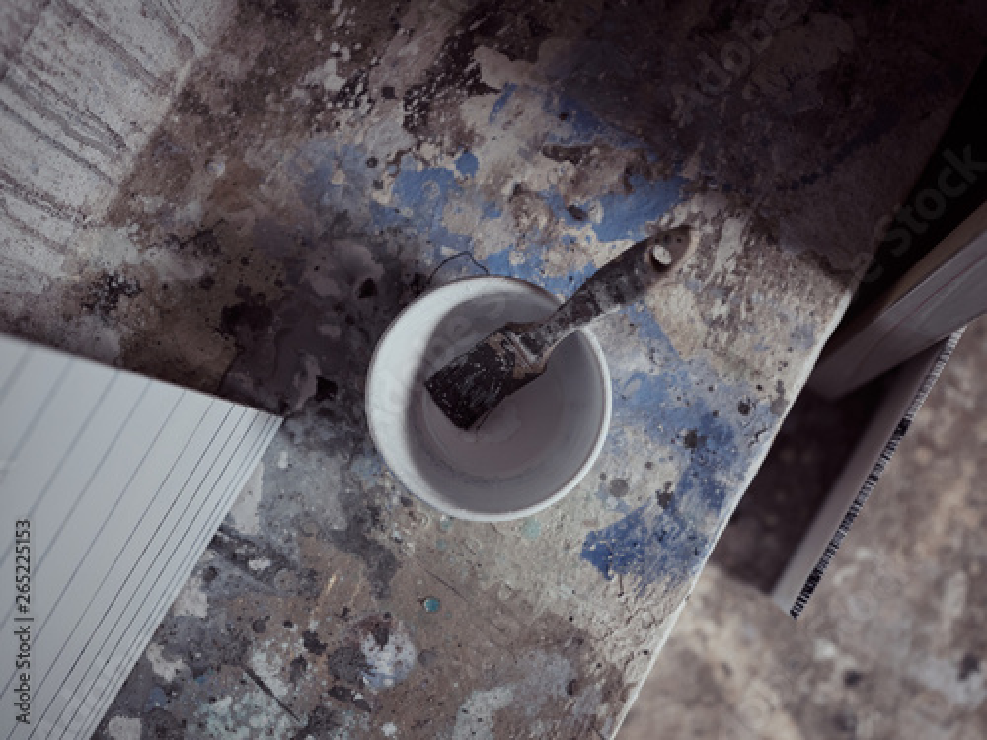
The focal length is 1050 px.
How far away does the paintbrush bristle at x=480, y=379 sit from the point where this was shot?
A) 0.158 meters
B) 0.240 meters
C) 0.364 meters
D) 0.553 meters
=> D
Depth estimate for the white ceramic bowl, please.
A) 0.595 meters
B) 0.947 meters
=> A
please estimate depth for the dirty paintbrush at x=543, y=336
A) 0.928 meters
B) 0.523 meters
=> B
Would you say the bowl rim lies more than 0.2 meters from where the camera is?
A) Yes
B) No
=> A
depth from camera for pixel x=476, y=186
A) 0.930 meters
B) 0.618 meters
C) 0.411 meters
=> B
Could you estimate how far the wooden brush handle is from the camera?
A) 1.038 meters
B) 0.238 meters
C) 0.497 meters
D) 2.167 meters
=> C
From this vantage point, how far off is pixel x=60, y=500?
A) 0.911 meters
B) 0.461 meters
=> B
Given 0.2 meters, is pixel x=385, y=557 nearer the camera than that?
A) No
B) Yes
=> A
